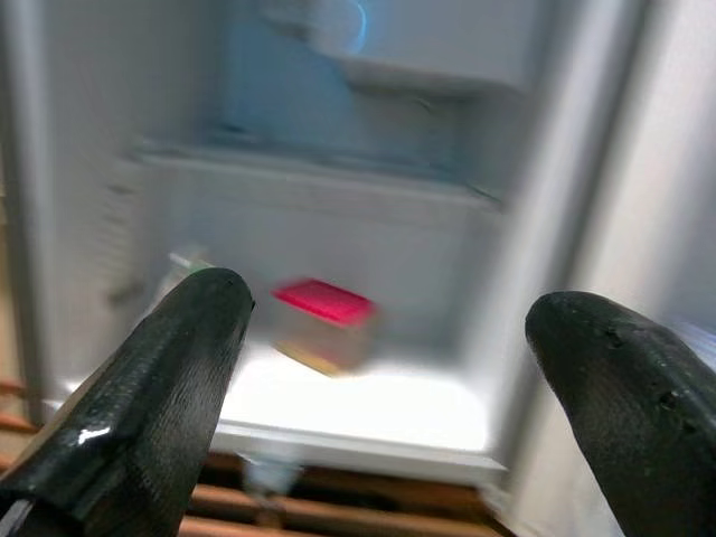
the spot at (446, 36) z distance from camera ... 35.8 centimetres
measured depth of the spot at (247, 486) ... 36.5 centimetres
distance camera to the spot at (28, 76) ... 29.0 centimetres
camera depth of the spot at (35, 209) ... 31.3 centimetres
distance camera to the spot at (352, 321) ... 43.3 centimetres
